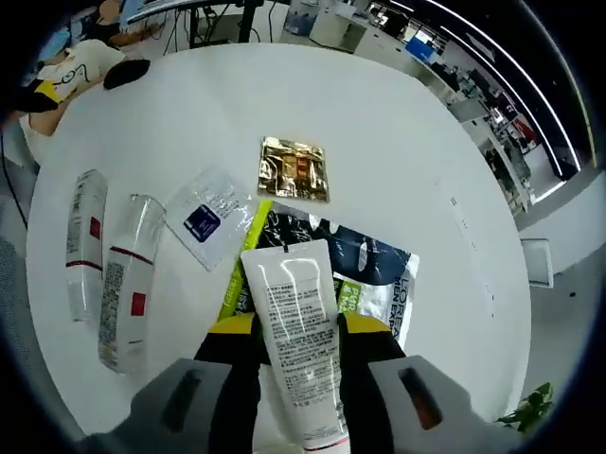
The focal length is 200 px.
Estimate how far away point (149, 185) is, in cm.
13.5
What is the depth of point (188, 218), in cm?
13.4
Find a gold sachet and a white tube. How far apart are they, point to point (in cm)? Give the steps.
Gold sachet: pixel (296, 168), depth ≈ 18.1 cm
White tube: pixel (291, 304), depth ≈ 12.2 cm
Offset in the image plane ≈ 10.4 cm
Depth offset = 18.1 - 12.2 = 5.9 cm
Total distance = √(offset in the image plane² + depth offset²) = √(10.4² + 5.9²) = 12.0 cm
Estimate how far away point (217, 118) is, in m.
0.181
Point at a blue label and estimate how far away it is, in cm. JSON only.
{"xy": [211, 218], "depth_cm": 14.0}
